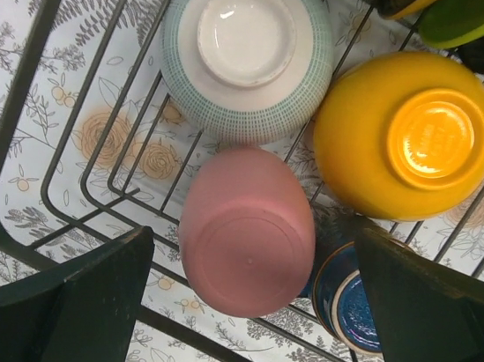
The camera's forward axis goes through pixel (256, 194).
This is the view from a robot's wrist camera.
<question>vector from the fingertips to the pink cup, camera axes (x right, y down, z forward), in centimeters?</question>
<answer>[-0.2, -0.6, -1.5]</answer>
